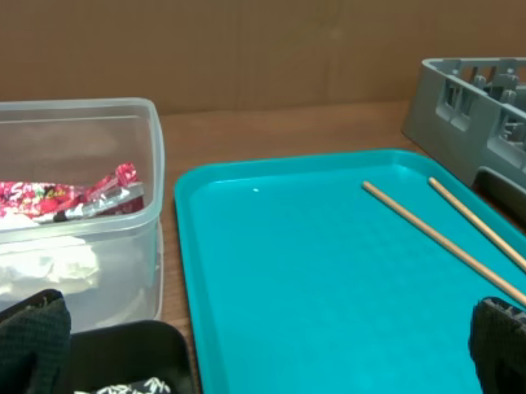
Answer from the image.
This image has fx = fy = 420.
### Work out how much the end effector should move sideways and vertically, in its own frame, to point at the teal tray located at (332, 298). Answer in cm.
4.6 right and 16.1 down

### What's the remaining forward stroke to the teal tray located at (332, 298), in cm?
17.3

